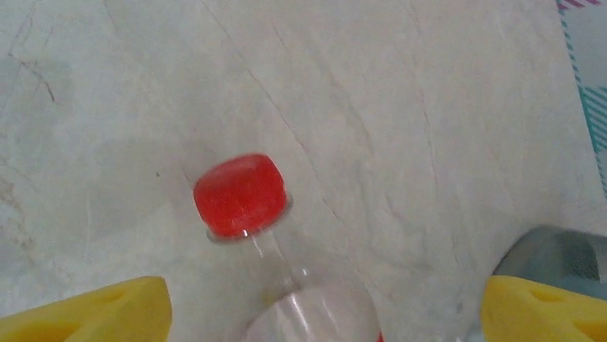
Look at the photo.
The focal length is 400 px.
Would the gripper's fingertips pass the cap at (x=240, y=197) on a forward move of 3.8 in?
Yes
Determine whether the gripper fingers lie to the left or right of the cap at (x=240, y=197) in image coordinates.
Right
